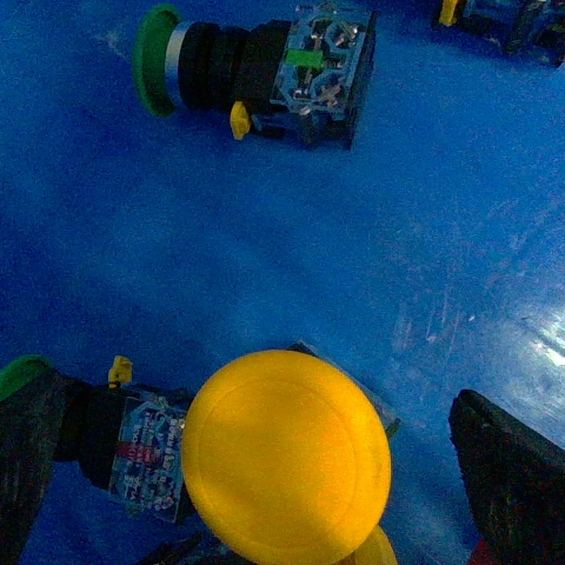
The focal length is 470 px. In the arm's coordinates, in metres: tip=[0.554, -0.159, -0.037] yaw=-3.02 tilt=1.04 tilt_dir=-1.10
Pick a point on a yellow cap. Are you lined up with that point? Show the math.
Yellow cap: pixel (287, 456)
Where the gripper would land, going straight down: (255, 387)
Error right in the image ≈ 0.011 m
Error up in the image ≈ -0.015 m
Image right, in the arm's axes = (cos(yaw), sin(yaw)) = (cos(-3.02), sin(-3.02)) = (-0.993, -0.121)
Image up, in the arm's axes = (-sin(yaw), cos(yaw)) = (0.121, -0.993)
Move = error right × image right + error up × image up = 0.011 × (-0.993, -0.121) + (-0.015) × (0.121, -0.993) = (-0.013, 0.014) m
Goal = tip + move = (0.554, -0.159) + (-0.013, 0.014) = (0.541, -0.145) m
Distance to move = √((-0.013)² + 0.014²) = 0.019 m
Lined up (within 0.02 m)? 0.019 < 0.02, so yes
